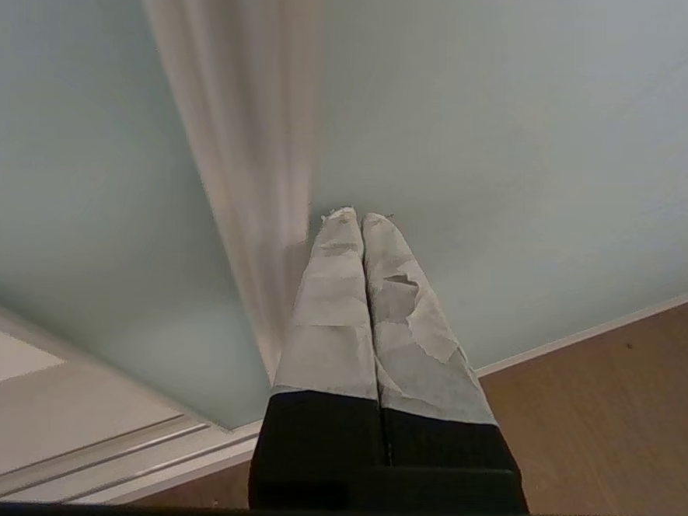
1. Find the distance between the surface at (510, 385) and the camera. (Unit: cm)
111.5
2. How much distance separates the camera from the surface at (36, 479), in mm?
768
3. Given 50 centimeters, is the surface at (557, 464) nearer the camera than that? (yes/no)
No
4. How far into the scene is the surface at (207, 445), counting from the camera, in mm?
838
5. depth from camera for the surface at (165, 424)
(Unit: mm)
835
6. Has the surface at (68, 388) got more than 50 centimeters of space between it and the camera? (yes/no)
Yes
